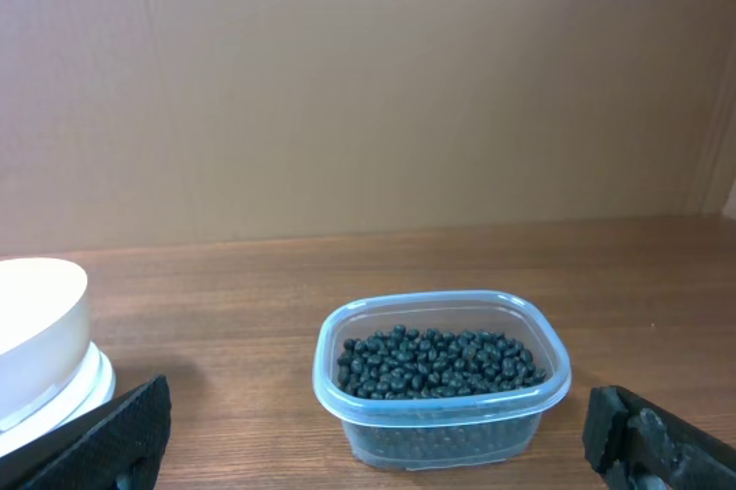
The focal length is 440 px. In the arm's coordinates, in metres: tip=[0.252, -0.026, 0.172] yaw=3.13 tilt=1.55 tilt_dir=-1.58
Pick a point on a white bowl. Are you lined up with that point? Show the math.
White bowl: at (6, 298)
Going straight down, the gripper lands: below the picture
Offset right in the picture ≈ -0.322 m
Offset up in the picture ≈ 0.235 m
Picture right, in the arm's axes = (cos(yaw), sin(yaw)) = (cos(3.13), sin(3.13)) = (-1.000, 0.012)
Picture up, in the arm's axes = (-sin(yaw), cos(yaw)) = (-0.012, -1.000)
Move = offset right · picture right + offset up · picture up = -0.322 · (-1.000, 0.012) + 0.235 · (-0.012, -1.000) = (0.319, -0.239) m
Target = tip + move = (0.252, -0.026) + (0.319, -0.239) = (0.571, -0.265) m
Length of the move = √(0.319² + (-0.239)²) = 0.399 m
Lined up (within 0.02 m)? 0.399 ≥ 0.02, so no
